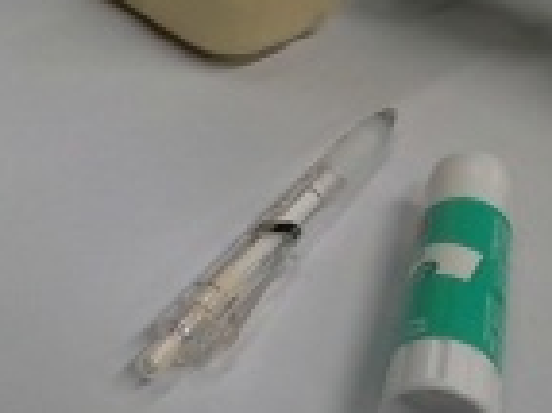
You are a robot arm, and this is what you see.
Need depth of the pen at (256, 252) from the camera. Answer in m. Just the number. 0.221
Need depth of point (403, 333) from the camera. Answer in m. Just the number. 0.202
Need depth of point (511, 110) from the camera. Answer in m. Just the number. 0.346
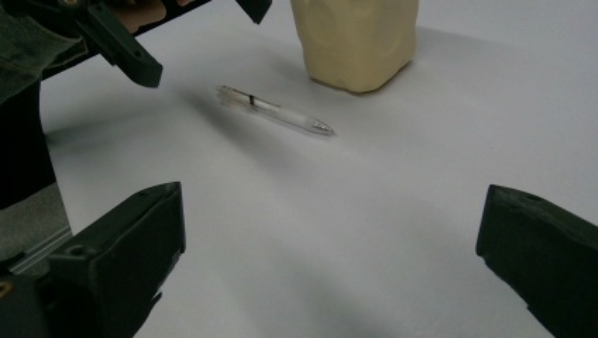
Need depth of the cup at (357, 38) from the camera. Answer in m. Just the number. 0.224
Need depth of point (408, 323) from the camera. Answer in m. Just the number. 0.144
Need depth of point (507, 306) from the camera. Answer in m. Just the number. 0.138
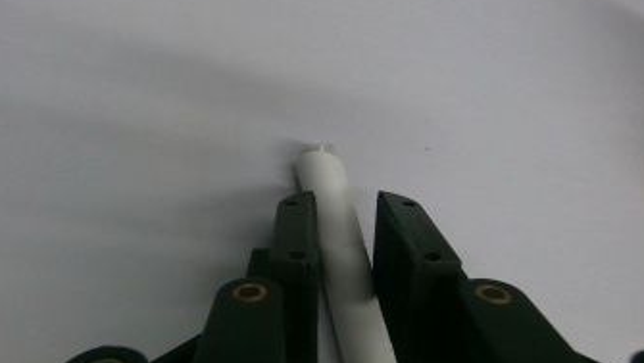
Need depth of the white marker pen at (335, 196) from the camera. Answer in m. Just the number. 0.099
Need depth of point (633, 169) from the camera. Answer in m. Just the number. 0.193
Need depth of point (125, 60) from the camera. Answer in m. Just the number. 0.113
